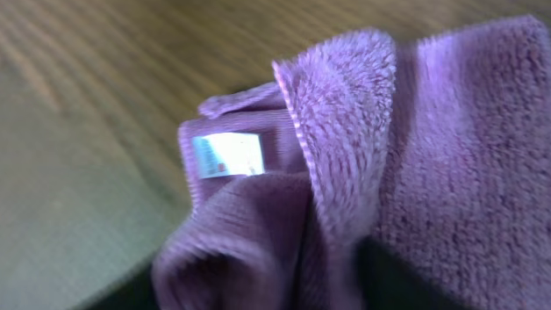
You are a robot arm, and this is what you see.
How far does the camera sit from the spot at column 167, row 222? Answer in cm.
Somewhere near 15.4 cm.
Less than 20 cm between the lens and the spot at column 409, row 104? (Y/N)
Y.
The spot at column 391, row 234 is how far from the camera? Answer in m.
The depth is 0.120 m.
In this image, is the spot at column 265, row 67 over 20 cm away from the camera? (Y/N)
N.
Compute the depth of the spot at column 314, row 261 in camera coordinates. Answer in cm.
Close to 9.9 cm.
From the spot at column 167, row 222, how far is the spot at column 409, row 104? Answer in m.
Around 0.135 m.
